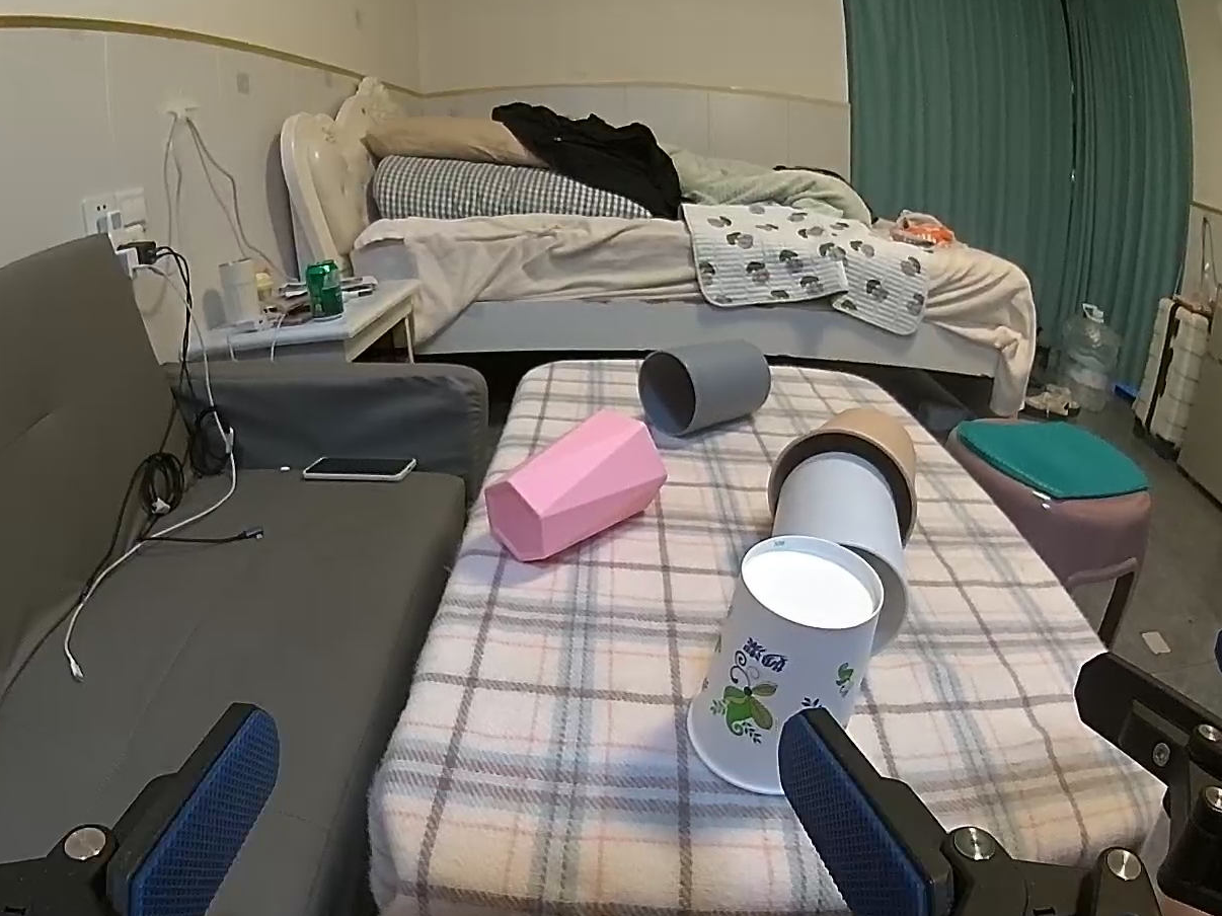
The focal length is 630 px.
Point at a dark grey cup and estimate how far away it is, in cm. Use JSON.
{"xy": [702, 390], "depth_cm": 46.1}
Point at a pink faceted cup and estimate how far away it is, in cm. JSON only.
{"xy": [576, 486], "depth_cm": 33.8}
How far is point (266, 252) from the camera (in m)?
1.385
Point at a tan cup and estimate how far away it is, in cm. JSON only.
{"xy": [854, 441], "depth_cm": 30.2}
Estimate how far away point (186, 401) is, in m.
0.902
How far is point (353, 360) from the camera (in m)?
1.155
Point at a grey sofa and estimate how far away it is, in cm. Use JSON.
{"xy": [44, 552], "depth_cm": 61.1}
